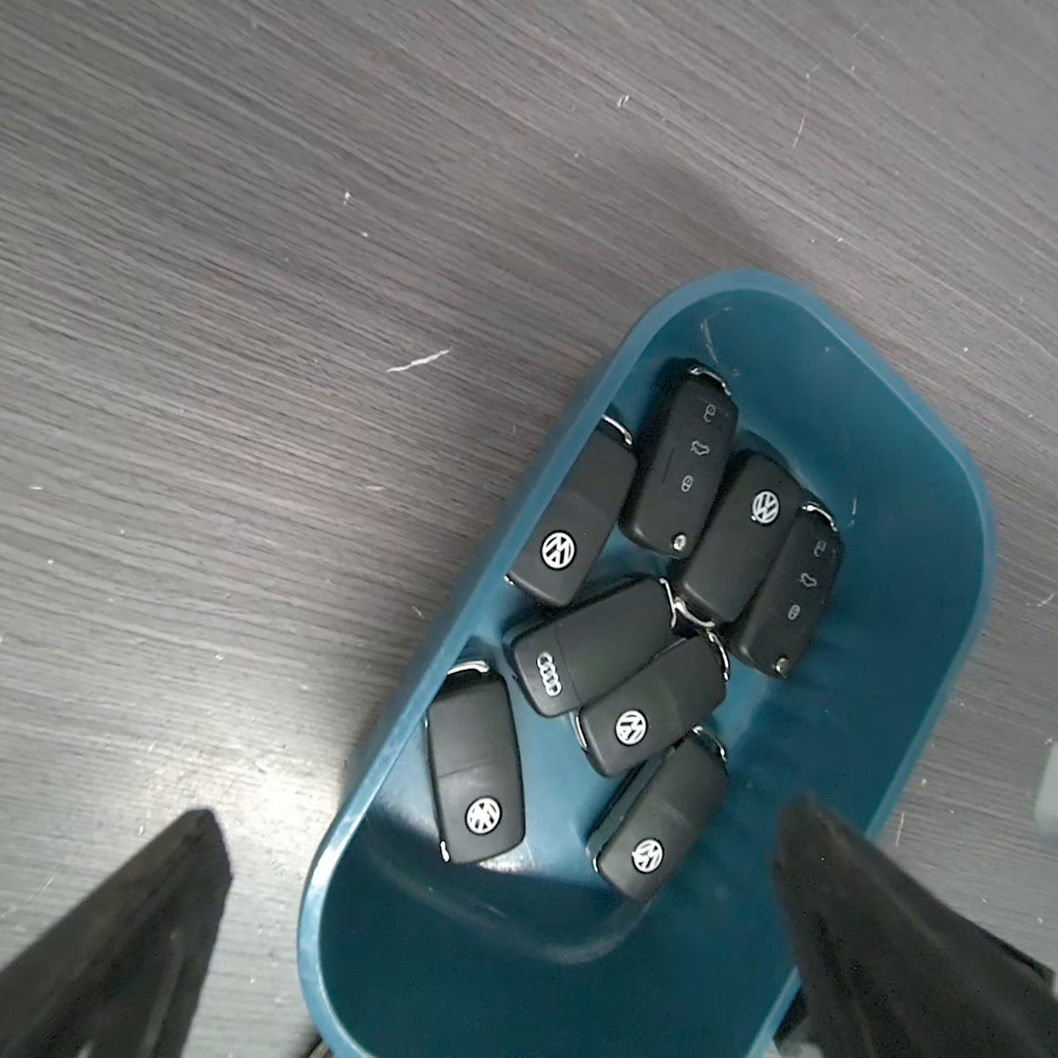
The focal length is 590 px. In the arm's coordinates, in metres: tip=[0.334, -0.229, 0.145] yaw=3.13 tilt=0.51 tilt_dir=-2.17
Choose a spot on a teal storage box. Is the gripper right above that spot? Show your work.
Teal storage box: at (918, 513)
Where the gripper would land: (421, 711)
Gap right in the image ≈ 0.184 m
Gap up in the image ≈ 0.044 m
Image right, in the arm's axes = (cos(yaw), sin(yaw)) = (cos(3.13), sin(3.13)) = (-1.000, 0.012)
Image up, in the arm's axes = (-sin(yaw), cos(yaw)) = (-0.012, -1.000)
Move = gap right × image right + gap up × image up = 0.184 × (-1.000, 0.012) + 0.044 × (-0.012, -1.000) = (-0.185, -0.042) m
New position = tip + move = (0.334, -0.229) + (-0.185, -0.042) = (0.149, -0.271) m
Distance to move = √((-0.185)² + (-0.042)²) = 0.190 m
Lined up (within 0.02 m)? 0.190 ≥ 0.02, so no
